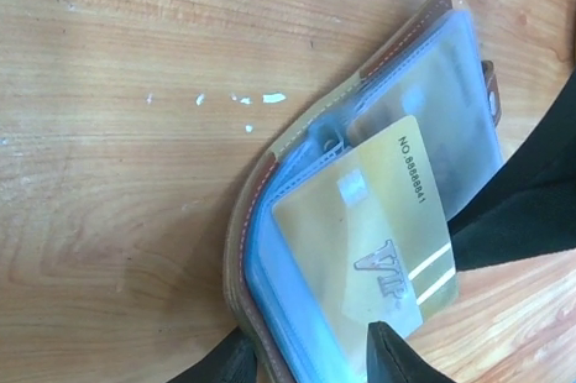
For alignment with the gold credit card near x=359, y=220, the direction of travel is right.
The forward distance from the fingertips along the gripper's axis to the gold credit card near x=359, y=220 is 0.037m.
